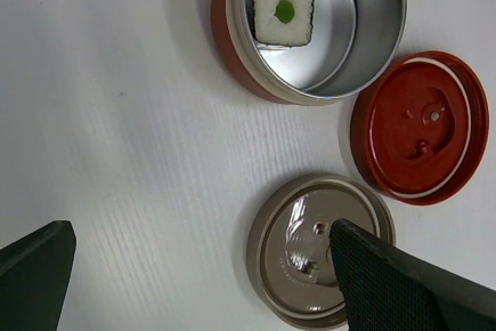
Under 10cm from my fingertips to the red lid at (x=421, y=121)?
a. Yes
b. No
b. No
